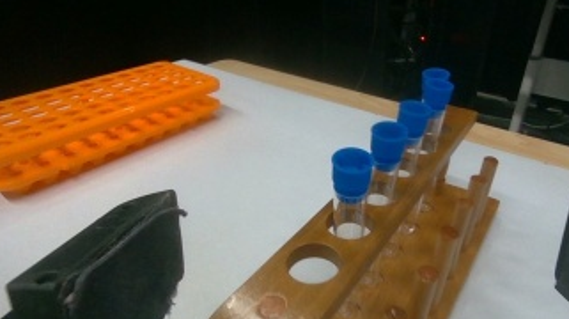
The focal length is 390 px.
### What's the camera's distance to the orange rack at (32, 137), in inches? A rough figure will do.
Approximately 13 in.

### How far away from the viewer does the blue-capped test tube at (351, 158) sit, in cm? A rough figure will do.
Approximately 16 cm.

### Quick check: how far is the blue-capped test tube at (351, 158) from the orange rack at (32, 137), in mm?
Approximately 327 mm.

